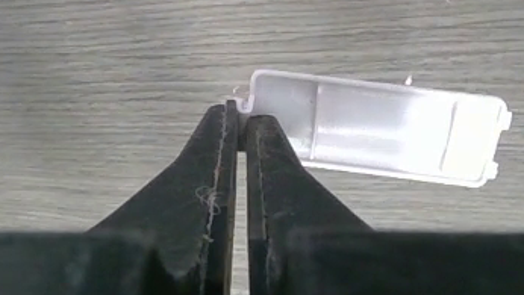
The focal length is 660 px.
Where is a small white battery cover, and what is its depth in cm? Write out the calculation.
Location: (389, 132)
Edge pixels: (241, 111), (498, 143)
Apparent size = sqrt((498 - 241)^2 + (143 - 111)^2) = 259 px
Actual size: about 5.6 cm
Depth = focal length * actual size / apparent size = 660 * 5.6 / 259 = 14.3 cm
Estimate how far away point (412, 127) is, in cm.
14.4
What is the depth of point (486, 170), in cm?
14.1
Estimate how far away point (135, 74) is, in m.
0.284
